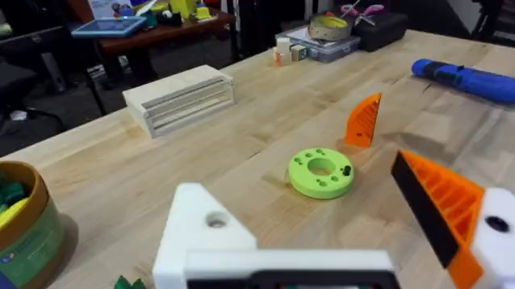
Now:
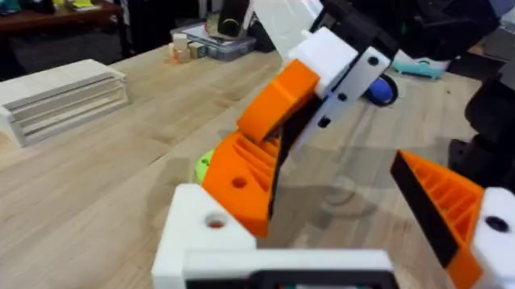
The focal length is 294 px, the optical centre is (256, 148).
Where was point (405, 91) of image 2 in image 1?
out of view
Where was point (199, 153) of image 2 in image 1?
[293, 152]
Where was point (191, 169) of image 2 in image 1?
[284, 166]
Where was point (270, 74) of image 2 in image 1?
[372, 74]
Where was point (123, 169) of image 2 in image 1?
[225, 162]
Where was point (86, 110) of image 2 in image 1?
[200, 109]
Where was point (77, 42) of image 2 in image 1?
[196, 49]
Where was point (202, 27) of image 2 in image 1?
[305, 29]
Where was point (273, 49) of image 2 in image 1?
[378, 48]
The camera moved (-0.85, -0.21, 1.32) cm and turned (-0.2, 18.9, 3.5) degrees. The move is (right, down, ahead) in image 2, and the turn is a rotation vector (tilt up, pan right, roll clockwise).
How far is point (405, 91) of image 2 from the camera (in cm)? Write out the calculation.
Match in image 1: out of view, so can't triangulate
Depth by eye ≈ 68.8 cm
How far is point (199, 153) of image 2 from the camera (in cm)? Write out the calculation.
Match in image 1: (293, 152)
Lens distortion: small
Corrected for the turn = (293, 152) rotated by (0.2, -18.9, -3.5) degrees = (195, 152)
Disparity in x = 195 - 199 = -4 px, too small to triangulate
Depth by eye ≈ 44.3 cm
